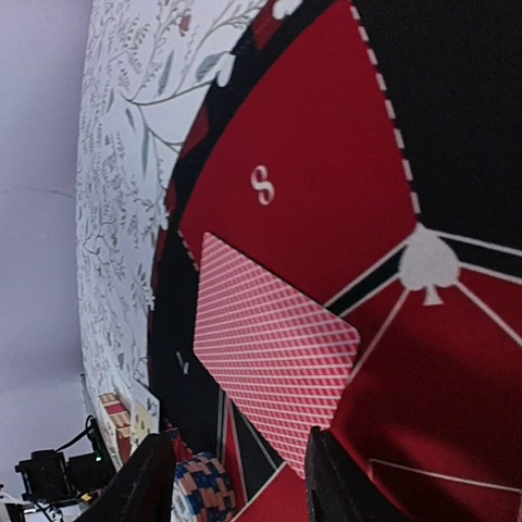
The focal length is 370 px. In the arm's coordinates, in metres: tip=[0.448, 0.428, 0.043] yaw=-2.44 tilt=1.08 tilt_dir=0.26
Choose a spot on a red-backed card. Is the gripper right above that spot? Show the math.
Red-backed card: at (280, 353)
Going straight down, the gripper lands at: (313, 420)
Error right in the picture ~ -0.017 m
Error up in the picture ~ 0.018 m
Picture right, in the arm's axes = (cos(yaw), sin(yaw)) = (cos(-2.44), sin(-2.44)) = (-0.764, -0.645)
Picture up, in the arm's axes = (-sin(yaw), cos(yaw)) = (0.645, -0.764)
Move = error right * picture right + error up * picture up = -0.017 * (-0.764, -0.645) + 0.018 * (0.645, -0.764) = (0.025, -0.003) m
New position = tip + move = (0.448, 0.428) + (0.025, -0.003) = (0.473, 0.425) m
Distance to move = sqrt(0.025**2 + (-0.003)**2) = 0.025 m
Lined up (within 0.02 m)? 0.025 >= 0.02, so no
